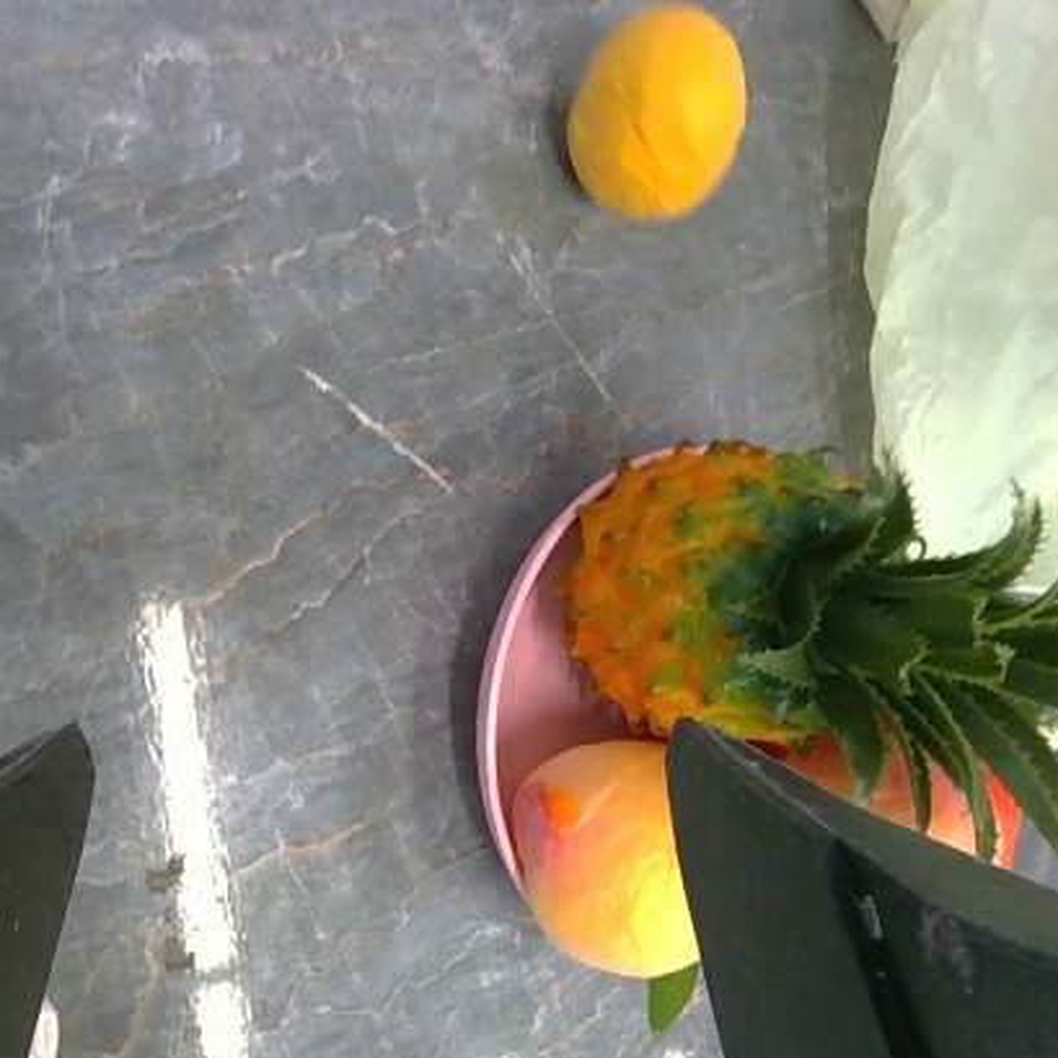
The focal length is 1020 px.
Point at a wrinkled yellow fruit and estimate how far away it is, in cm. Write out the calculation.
Pixel: (658, 115)
Edge pixels: (585, 74), (735, 149)
Span in the image = sqrt((735 - 585)**2 + (149 - 74)**2) = 168 px
Real span ~ 5.6 cm
Depth = focal length * real span / span in the image = 1020 * 5.6 / 168 = 34.0 cm
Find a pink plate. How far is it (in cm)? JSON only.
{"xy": [541, 710], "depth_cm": 37.1}
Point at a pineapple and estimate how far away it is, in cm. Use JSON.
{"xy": [761, 596], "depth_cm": 27.4}
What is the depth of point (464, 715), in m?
0.361
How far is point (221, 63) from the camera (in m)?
0.296
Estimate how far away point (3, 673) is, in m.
0.277
